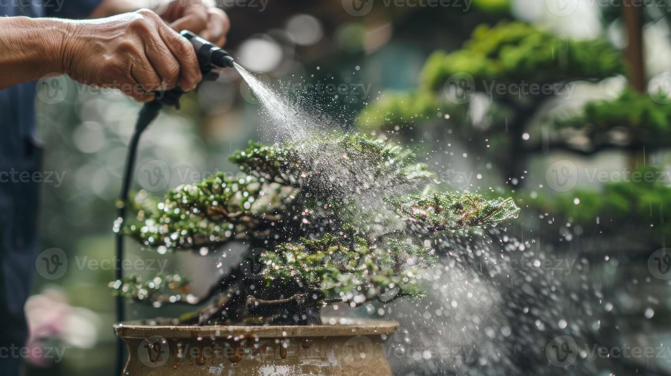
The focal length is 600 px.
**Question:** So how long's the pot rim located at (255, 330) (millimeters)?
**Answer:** About 292 millimeters.

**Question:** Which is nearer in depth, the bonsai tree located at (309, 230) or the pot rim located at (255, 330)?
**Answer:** The pot rim.

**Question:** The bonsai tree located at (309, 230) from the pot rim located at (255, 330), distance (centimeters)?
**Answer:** About 15 centimeters.

